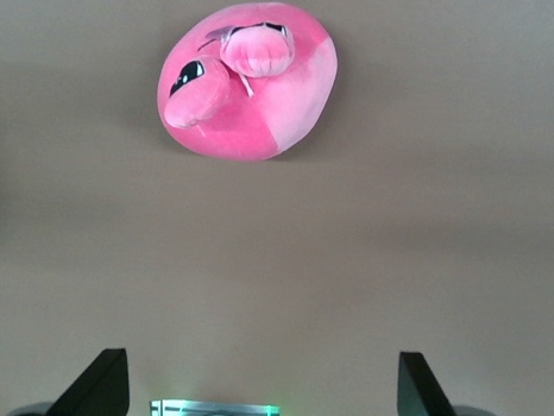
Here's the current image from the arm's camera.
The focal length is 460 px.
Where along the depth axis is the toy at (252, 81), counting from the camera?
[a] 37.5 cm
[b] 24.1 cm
a
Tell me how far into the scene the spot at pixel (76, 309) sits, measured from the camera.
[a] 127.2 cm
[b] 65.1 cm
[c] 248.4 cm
b
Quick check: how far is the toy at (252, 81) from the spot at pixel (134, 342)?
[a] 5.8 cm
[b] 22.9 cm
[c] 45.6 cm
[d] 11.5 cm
c
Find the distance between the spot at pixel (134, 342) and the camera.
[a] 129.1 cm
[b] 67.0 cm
b
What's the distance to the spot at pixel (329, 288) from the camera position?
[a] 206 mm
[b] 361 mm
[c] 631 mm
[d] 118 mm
c
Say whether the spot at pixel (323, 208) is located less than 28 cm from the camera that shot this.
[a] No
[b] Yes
a
